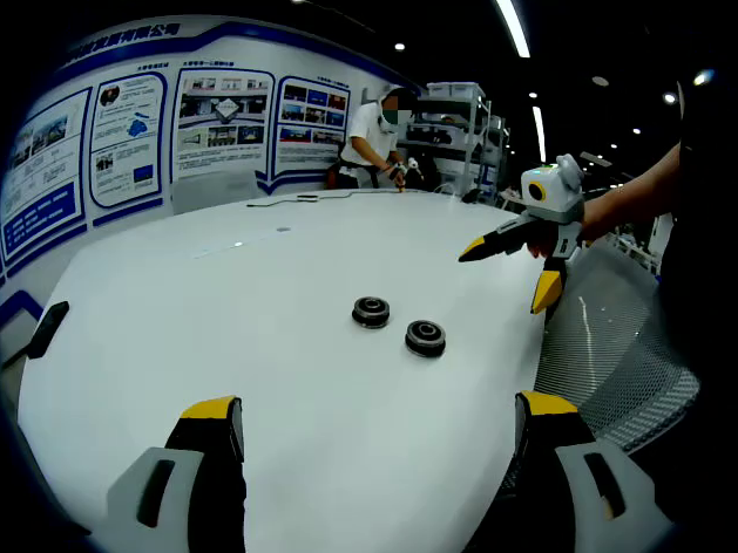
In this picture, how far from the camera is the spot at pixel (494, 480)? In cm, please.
11.6 cm
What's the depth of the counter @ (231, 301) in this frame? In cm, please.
30.1 cm
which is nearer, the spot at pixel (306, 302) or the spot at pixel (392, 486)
The spot at pixel (392, 486)
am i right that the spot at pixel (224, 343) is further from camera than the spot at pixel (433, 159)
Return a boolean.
False
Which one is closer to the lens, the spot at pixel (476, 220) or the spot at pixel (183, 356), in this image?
The spot at pixel (183, 356)
